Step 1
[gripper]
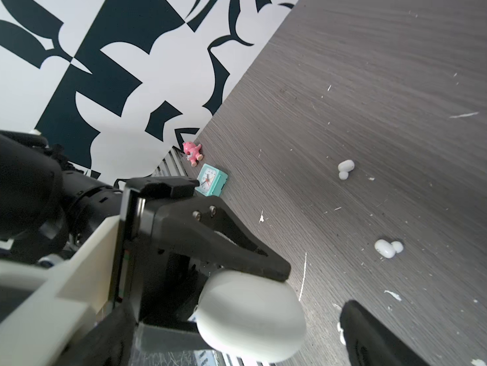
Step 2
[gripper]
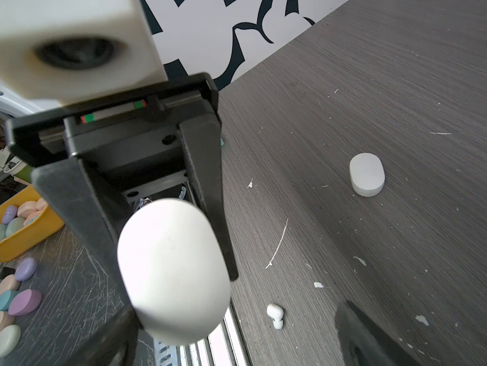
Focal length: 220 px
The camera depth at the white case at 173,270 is 90 mm.
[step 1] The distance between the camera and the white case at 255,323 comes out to 106 mm.
